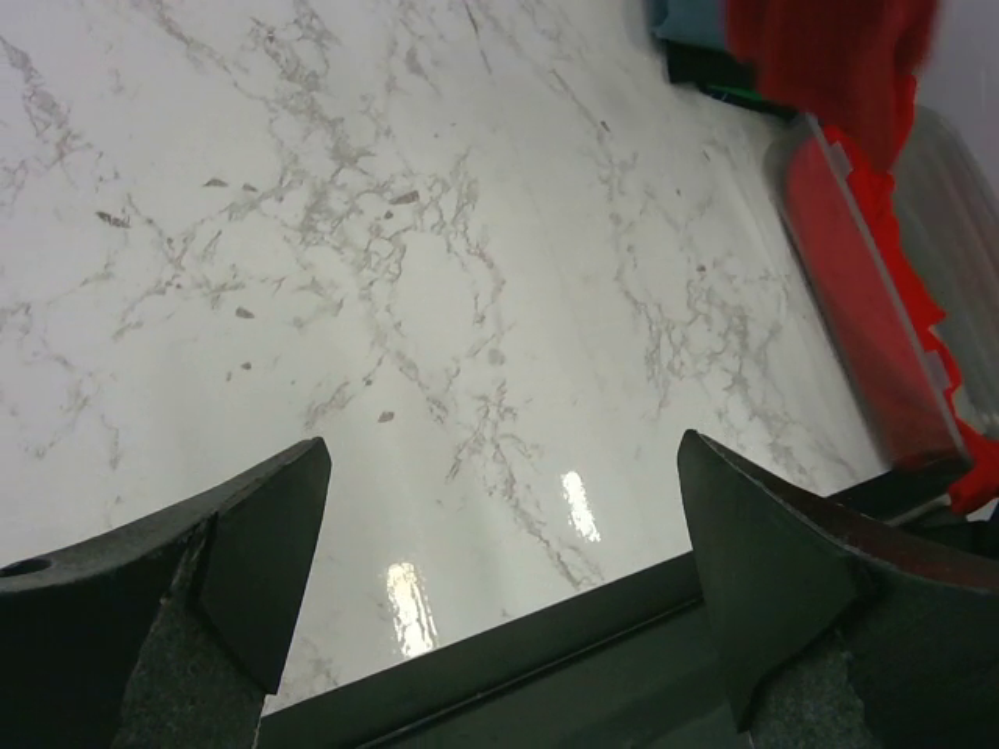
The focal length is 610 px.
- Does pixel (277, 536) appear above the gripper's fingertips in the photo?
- No.
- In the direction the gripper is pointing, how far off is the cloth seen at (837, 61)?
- 0.325 metres.
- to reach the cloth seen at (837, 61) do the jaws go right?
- Yes.
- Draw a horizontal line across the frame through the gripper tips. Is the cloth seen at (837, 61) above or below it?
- Above.
